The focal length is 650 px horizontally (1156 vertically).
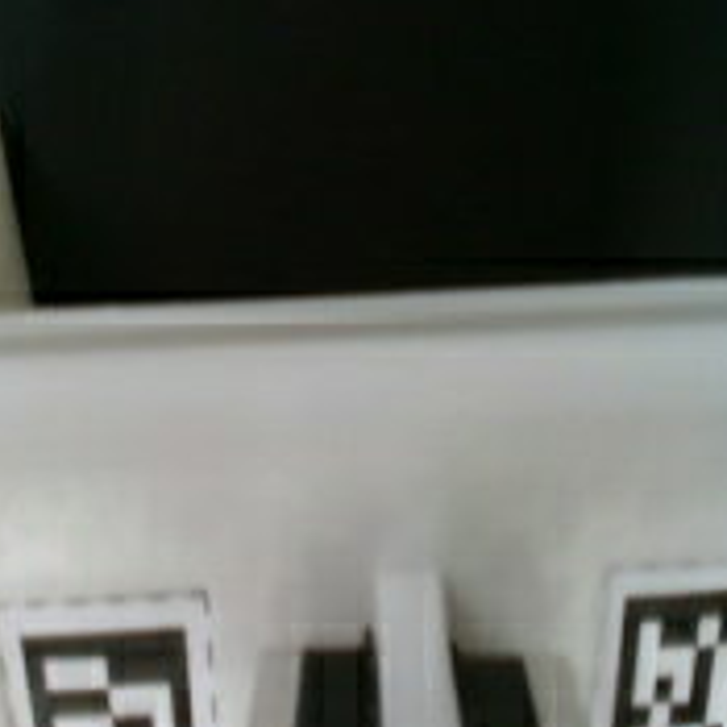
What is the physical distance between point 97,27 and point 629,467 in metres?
0.10

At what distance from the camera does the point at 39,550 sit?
0.346ft

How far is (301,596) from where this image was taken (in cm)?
10.9

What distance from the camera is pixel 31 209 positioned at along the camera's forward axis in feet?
0.41

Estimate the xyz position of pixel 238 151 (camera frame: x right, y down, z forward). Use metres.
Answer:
(-0.024, -0.023, 0.125)

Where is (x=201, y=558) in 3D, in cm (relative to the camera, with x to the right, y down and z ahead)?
(-2.6, 1.8, 10.7)

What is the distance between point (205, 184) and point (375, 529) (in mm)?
51

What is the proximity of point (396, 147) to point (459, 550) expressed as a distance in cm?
4.5

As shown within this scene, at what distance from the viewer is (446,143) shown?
0.410 ft

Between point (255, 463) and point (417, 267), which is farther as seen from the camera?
point (417, 267)

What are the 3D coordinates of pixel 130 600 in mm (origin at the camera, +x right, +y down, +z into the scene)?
(-38, 22, 108)

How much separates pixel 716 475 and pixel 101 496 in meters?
0.10

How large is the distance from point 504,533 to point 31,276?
0.309ft

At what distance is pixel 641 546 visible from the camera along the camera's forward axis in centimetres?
10.9

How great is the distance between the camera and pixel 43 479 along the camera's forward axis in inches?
4.04

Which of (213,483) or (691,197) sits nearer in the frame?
(213,483)

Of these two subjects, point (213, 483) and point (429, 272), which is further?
point (429, 272)

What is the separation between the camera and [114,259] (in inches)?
5.06

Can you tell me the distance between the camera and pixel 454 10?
4.73 inches

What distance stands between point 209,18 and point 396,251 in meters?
0.04

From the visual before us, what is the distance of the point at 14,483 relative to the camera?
0.10m
